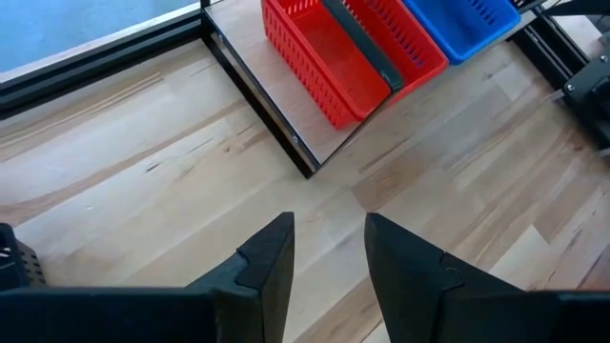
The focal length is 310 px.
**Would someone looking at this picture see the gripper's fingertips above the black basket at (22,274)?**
Yes.

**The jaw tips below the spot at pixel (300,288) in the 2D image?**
No.

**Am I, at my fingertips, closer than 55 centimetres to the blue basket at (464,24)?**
yes

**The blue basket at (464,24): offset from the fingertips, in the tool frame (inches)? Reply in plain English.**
In the gripper's own frame, the offset from the fingertips to the blue basket at (464,24) is 7.0 inches to the right, 3.9 inches up and 12.2 inches forward.

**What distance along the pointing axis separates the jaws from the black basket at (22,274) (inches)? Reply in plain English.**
To be level with the black basket at (22,274), the gripper must still advance 3.1 inches.

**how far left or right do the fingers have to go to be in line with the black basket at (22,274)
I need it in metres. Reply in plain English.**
Compared with the fingertips, the black basket at (22,274) sits off to the side by 0.208 metres to the left.

